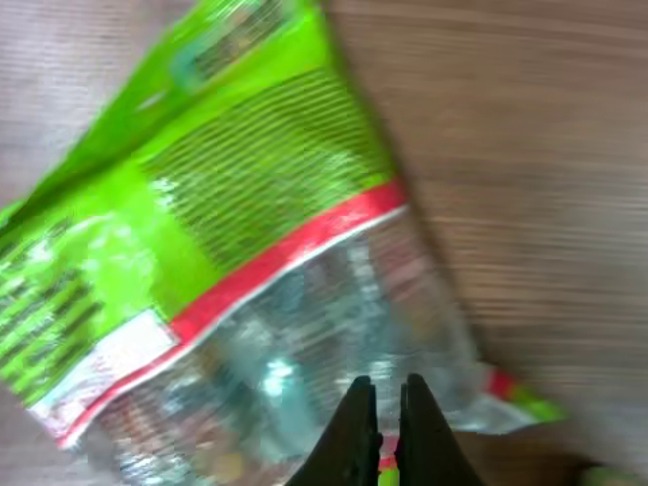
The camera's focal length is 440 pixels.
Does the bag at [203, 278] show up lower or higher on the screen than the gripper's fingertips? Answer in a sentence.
The bag at [203, 278] is higher in the picture.

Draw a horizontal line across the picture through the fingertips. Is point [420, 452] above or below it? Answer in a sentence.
In the picture, point [420, 452] is below the fingertips.

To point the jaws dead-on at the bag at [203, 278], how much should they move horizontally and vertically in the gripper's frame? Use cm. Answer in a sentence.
Move the gripper 5.4cm to the left and 0.7cm up.

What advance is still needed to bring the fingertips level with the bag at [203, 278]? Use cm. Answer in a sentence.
The bag at [203, 278] is 3.9cm ahead.

